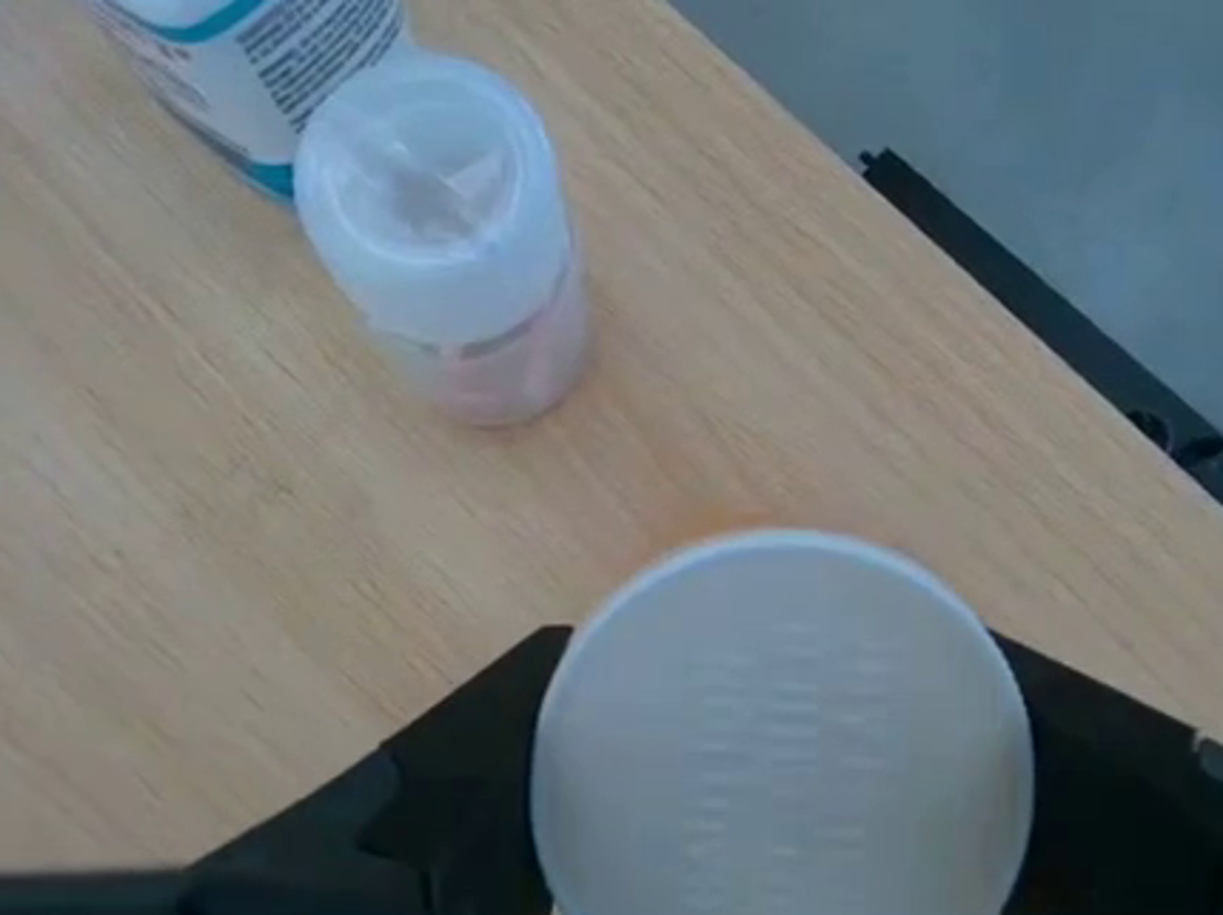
Q1. Grasp planning: width of the white cap at column 431, row 209? Roughly is fine.
A1. Something like 3 centimetres.

Q2. Depth estimate for the white cap at column 431, row 209, please. Roughly is fine.
A2. 10 centimetres or so.

Q3. How much distance separates the camera from the white bottle at column 240, row 61? Roughly is fine.
A3. That's 13 centimetres.

